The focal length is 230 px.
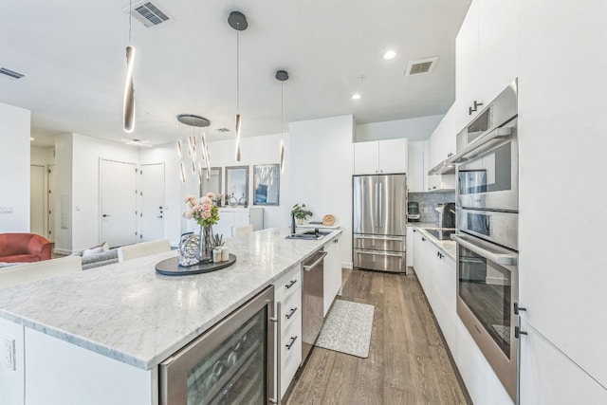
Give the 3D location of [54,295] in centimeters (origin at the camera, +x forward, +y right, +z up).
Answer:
(104, -112, -42)

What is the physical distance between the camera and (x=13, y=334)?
2.93 feet

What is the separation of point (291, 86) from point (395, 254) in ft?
10.8

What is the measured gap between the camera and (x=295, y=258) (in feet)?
5.49

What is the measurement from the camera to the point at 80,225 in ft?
18.9

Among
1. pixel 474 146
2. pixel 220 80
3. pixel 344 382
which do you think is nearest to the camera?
pixel 474 146

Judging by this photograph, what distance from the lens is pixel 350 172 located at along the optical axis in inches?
179

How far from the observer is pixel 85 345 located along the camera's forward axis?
71cm

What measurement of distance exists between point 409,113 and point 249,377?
4.86 m

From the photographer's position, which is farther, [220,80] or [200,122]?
[200,122]

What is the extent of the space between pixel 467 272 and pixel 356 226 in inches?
117

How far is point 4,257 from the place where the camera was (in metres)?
3.64

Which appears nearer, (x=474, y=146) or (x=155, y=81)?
(x=474, y=146)

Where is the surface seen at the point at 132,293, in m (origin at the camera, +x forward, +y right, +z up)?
(1.06, -0.78, -0.42)

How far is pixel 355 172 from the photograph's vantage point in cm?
448

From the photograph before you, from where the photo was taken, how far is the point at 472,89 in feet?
4.50

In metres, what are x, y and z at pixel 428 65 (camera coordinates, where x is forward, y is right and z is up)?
(2.94, 1.58, 1.73)

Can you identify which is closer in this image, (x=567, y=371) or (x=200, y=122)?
(x=567, y=371)

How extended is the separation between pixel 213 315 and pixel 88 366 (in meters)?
0.38

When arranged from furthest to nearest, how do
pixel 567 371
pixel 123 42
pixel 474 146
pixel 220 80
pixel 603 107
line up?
1. pixel 220 80
2. pixel 123 42
3. pixel 474 146
4. pixel 567 371
5. pixel 603 107

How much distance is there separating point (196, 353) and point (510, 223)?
1296mm

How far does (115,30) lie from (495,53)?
127 inches

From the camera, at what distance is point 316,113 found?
177 inches
